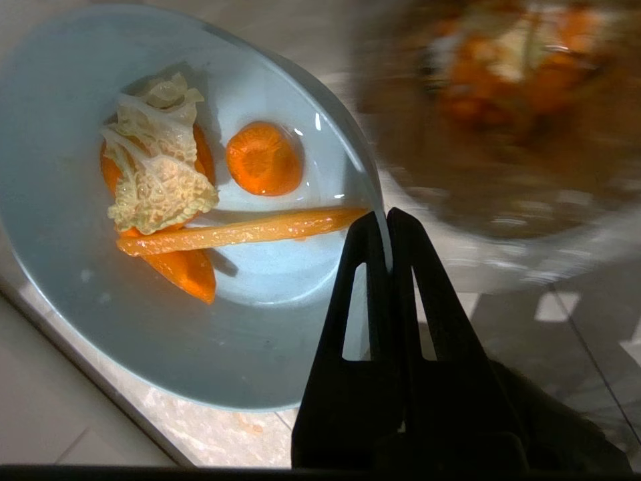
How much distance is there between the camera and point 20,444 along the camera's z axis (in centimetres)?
88.1

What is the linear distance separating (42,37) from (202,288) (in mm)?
88

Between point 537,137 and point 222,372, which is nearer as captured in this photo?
point 222,372

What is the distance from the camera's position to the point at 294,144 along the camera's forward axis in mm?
142

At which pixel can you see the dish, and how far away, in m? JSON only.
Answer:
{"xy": [87, 266], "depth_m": 0.153}

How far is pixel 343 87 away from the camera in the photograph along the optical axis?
0.560 meters

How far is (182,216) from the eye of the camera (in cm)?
14.5

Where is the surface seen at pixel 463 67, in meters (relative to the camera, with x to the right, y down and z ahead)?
(0.168, -0.203, 0.493)

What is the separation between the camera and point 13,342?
3.112ft

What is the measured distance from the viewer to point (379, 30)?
1.692 feet

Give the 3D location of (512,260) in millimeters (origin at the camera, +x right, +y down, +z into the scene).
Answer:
(271, 29, 591)

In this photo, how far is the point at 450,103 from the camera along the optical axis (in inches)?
20.31

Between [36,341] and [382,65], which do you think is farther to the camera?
[36,341]

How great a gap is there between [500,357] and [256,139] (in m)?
0.644

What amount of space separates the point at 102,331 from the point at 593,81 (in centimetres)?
53.3

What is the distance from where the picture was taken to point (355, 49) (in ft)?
1.759

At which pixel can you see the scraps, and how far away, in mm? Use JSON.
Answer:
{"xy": [162, 174], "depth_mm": 143}

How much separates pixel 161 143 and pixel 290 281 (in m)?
0.065
